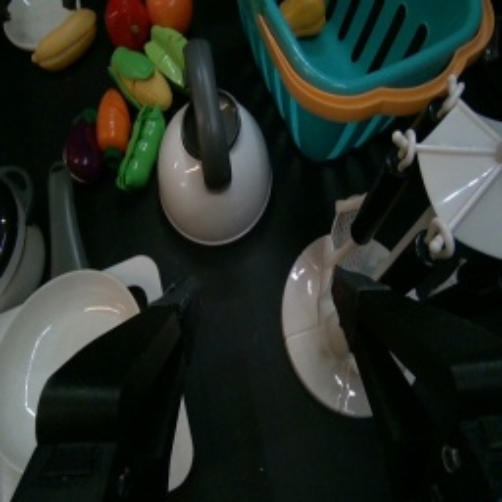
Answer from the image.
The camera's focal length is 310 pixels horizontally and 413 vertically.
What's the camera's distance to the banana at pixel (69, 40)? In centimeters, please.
38.7 centimeters or so.
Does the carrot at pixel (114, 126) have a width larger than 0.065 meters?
No.
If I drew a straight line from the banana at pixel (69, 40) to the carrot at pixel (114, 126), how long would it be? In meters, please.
0.136 meters or so.
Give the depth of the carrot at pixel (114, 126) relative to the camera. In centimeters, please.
33.7 centimeters or so.
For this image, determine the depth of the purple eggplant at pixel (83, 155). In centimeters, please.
I'd estimate 32.4 centimeters.
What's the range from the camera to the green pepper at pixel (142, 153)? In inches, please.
That's 12.9 inches.
